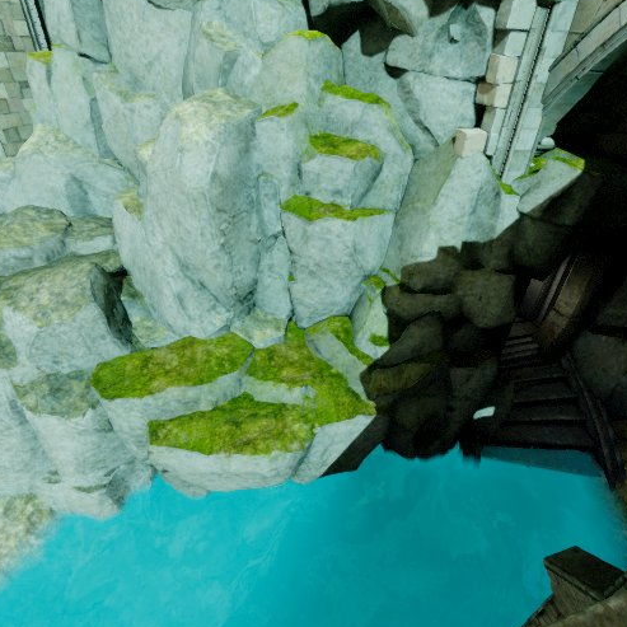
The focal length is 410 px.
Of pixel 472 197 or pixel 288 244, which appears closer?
pixel 472 197

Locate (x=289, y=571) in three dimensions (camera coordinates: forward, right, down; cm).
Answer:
(957, -52, 595)

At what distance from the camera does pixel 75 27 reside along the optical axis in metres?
11.4

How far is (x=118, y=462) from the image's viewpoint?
9.92 meters

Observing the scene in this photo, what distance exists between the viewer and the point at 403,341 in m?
9.50

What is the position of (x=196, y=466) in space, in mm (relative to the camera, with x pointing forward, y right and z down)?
(9029, -2493, 3283)

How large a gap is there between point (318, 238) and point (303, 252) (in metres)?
0.61

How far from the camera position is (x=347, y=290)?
400 inches

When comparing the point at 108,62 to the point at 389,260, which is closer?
the point at 389,260

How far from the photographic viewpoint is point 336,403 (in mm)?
9586

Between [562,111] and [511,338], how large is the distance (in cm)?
746

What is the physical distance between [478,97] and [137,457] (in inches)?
427

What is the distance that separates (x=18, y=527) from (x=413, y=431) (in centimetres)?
940

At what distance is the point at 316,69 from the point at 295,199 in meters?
2.81

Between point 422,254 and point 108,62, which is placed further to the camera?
point 108,62

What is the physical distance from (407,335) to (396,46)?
6.11m

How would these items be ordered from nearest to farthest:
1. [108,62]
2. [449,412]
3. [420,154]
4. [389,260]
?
[420,154] → [389,260] → [449,412] → [108,62]

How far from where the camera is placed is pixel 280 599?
904cm

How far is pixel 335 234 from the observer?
8986 millimetres

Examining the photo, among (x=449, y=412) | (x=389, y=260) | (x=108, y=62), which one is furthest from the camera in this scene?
(x=108, y=62)

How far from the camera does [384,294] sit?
378 inches

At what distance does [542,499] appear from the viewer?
35.7ft

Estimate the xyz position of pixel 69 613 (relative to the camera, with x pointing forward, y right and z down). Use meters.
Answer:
(9.01, -5.09, 6.29)
